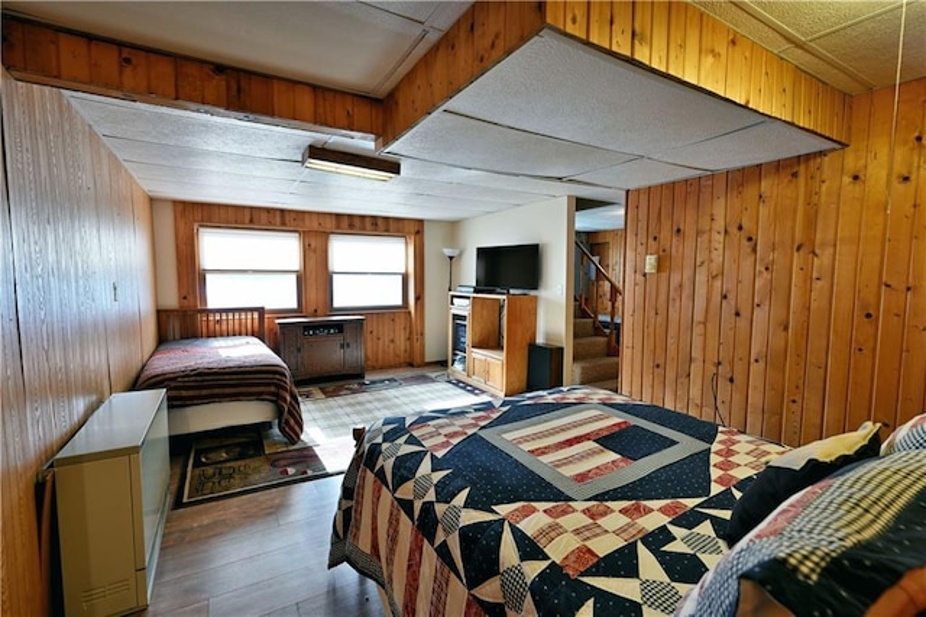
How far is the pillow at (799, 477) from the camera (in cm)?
96.8
